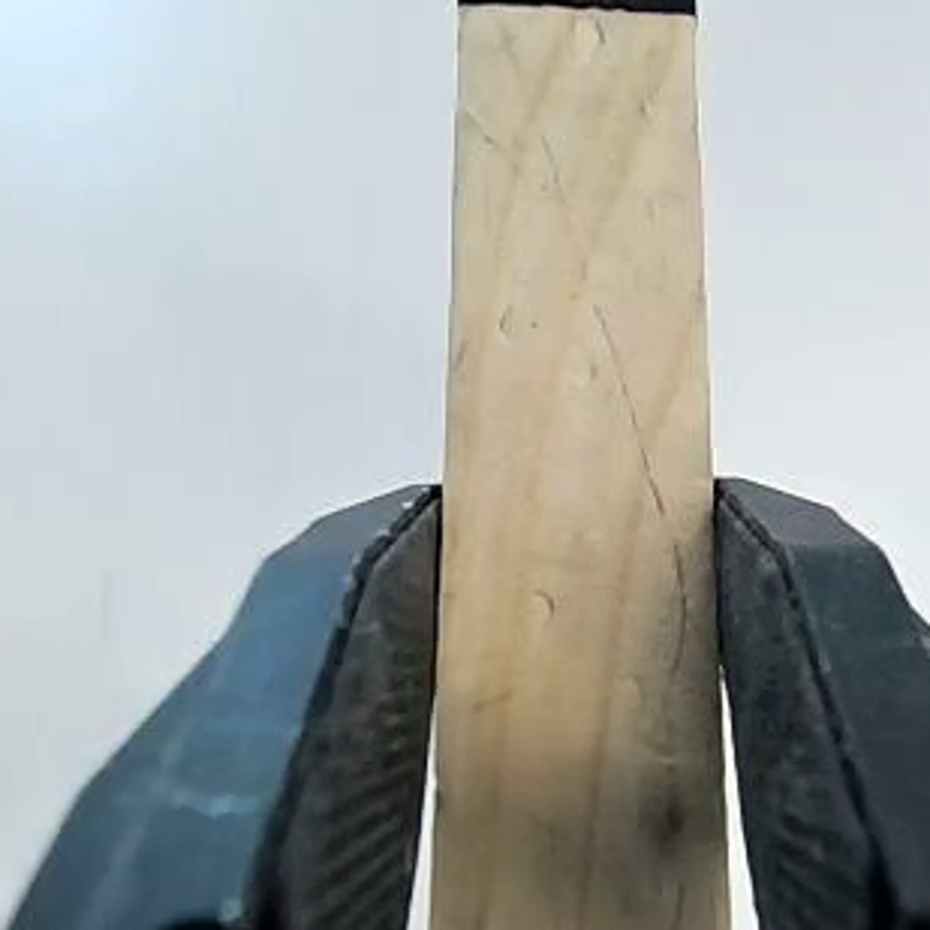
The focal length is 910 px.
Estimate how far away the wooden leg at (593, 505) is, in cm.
9.5
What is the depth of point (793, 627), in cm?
7.0
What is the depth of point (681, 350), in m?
0.10
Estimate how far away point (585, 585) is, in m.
0.09
